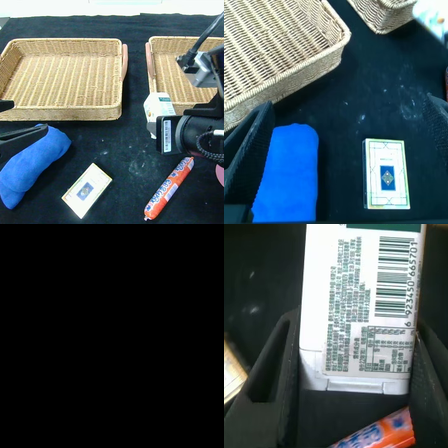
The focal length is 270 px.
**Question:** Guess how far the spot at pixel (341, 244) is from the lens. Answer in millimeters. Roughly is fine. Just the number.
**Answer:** 107

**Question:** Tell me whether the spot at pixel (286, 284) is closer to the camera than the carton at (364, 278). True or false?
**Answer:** False

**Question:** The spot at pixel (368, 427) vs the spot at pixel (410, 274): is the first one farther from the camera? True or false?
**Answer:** True

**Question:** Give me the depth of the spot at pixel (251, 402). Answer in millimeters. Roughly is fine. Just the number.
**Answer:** 89

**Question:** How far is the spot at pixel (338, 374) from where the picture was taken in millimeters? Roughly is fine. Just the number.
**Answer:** 110

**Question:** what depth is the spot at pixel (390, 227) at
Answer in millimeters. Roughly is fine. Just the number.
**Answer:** 105

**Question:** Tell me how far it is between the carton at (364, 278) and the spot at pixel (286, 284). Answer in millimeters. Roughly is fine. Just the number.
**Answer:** 168

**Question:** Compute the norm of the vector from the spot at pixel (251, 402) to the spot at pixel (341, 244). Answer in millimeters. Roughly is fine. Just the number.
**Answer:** 69

